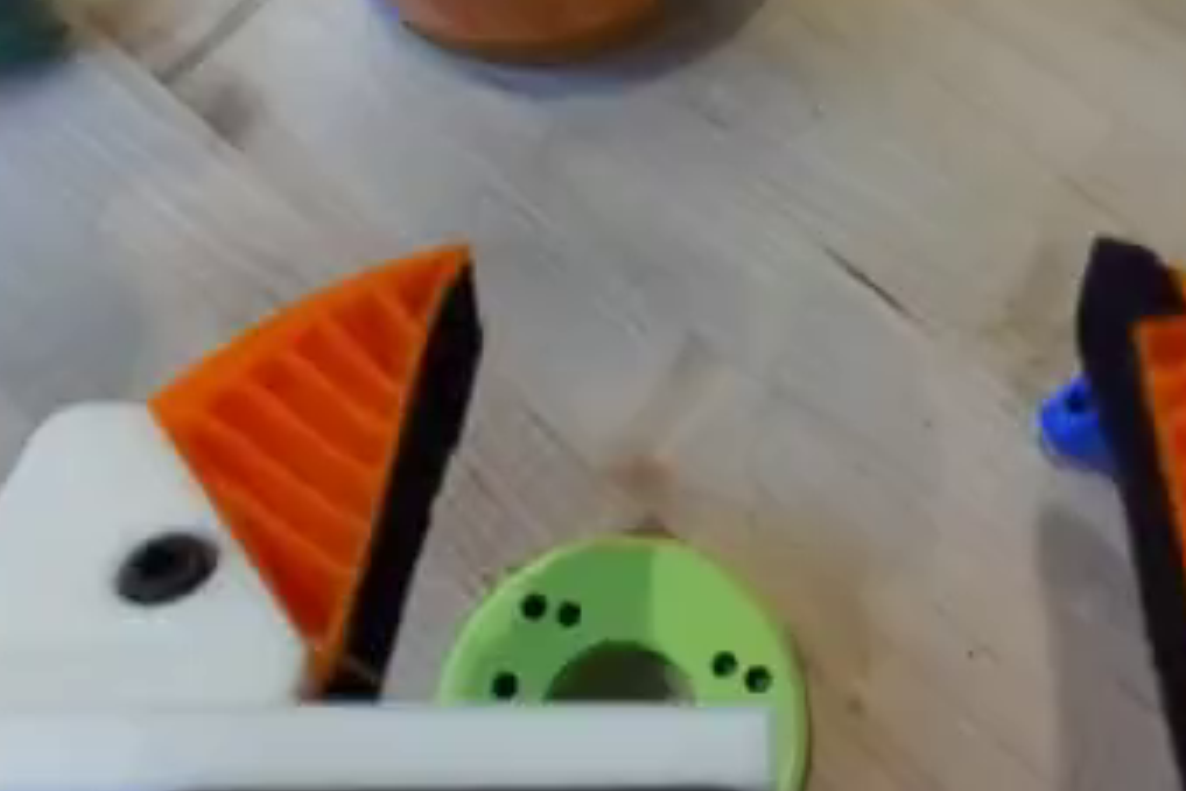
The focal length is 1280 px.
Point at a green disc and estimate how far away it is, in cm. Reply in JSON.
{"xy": [620, 617], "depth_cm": 30.9}
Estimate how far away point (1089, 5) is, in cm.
41.3
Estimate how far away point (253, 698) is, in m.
0.11
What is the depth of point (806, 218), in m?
0.38
